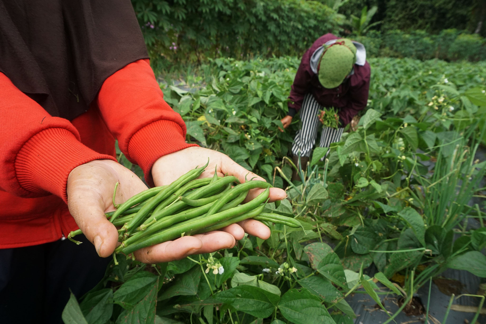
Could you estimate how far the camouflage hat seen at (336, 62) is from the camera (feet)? Approx. 4.7 feet
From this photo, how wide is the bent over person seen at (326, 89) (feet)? Approx. 1.2 feet
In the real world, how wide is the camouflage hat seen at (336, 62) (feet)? Approx. 0.5 feet
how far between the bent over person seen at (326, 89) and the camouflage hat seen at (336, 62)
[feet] Approx. 0.7 feet
